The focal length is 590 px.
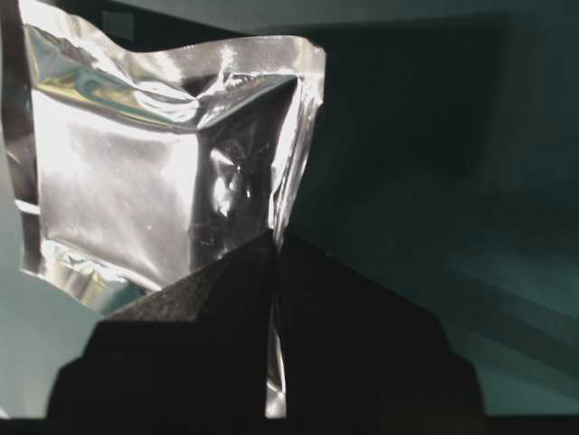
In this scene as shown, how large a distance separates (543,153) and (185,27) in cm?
11.4

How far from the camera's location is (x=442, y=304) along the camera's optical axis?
14.5 cm

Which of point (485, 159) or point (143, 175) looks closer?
point (485, 159)

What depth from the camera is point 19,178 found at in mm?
248

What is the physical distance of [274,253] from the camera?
13.8cm

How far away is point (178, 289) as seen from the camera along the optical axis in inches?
4.13

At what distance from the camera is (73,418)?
0.077 metres

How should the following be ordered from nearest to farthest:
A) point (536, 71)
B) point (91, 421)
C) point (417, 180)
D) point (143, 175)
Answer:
point (91, 421), point (536, 71), point (417, 180), point (143, 175)

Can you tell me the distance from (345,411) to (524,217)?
0.235ft

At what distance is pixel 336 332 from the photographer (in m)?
0.086

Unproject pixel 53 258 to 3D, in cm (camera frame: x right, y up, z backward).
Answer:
(-9.9, -1.4, -25.2)

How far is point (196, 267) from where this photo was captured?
0.193 meters

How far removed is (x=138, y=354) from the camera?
80mm

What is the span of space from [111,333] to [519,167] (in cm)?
9.0

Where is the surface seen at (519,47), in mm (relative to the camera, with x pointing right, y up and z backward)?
(48, 37, -120)

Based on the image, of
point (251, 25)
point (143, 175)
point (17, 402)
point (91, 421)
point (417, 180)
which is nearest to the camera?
point (91, 421)

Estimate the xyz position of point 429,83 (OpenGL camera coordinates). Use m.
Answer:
(0.033, 0.033, -0.135)

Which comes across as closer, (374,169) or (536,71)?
(536,71)

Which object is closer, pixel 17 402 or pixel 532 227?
pixel 532 227

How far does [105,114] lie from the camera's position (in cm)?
19.8

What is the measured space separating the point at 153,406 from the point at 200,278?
3.7cm

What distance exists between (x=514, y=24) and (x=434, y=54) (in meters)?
0.018

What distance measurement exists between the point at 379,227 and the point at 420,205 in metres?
0.014
